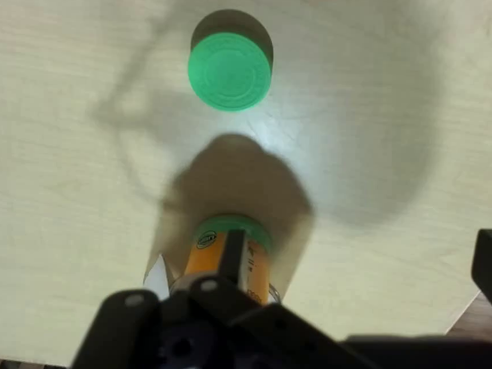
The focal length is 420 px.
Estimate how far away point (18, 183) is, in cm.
44.5
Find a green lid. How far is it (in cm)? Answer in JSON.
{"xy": [229, 67], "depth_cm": 34.1}
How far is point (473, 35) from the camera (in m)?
0.340
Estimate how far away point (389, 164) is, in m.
0.420
